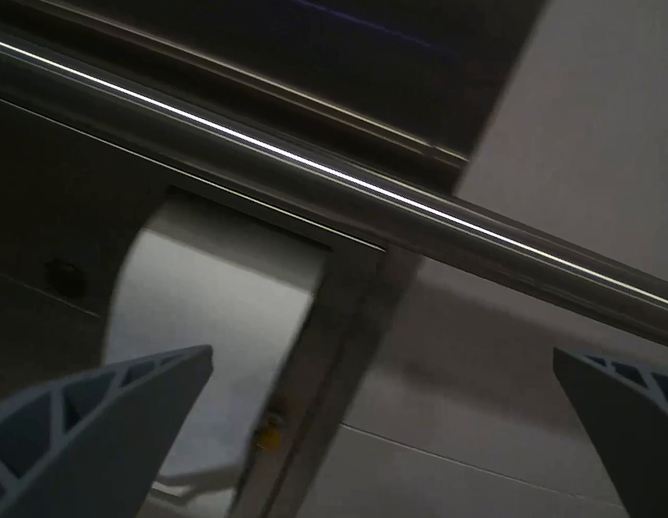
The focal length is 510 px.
From the camera, how far is the spot at pixel column 386, row 284 (cm)? Just the number. 36.7
Give the depth of the spot at pixel column 417, row 512 relative to the camera. Give it in cm. Just the number. 49.9
How far away from the viewer does the spot at pixel column 264, row 283 sit (cm)? Just the number. 34.3
What's the distance between the spot at pixel column 386, row 284 and the spot at pixel column 417, row 512 (cm)? Just the number. 27.2
which is nearer, the spot at pixel column 147, row 209 or the spot at pixel column 288, row 73 spot at pixel column 288, row 73
